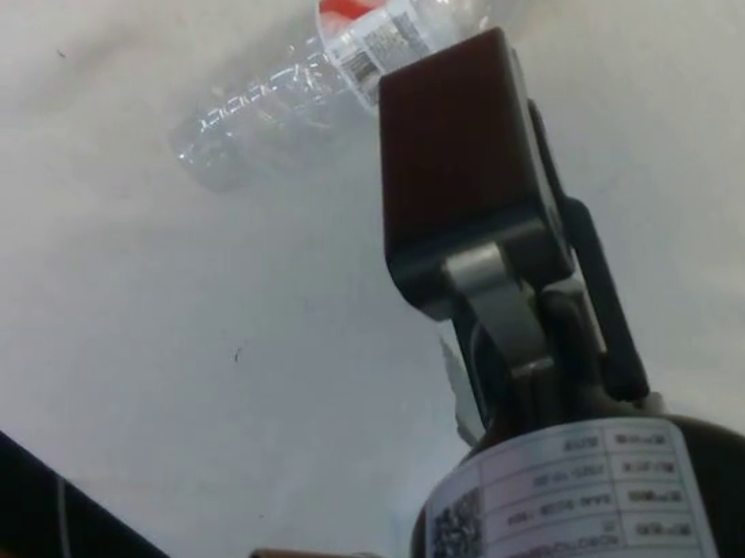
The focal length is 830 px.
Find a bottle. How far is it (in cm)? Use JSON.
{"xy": [301, 97], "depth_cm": 42.1}
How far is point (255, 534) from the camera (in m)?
0.79
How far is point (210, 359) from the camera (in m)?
0.63
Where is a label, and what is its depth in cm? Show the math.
Position in the image: (371, 31)
Edge pixels: (333, 65), (412, 6)
Apparent size = sqrt((412 - 333)**2 + (65 - 6)**2) = 99 px
Physical size ~ 4.7 cm
Depth = focal length * physical size / apparent size = 830 * 4.7 / 99 = 39.4 cm
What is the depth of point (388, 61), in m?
0.40
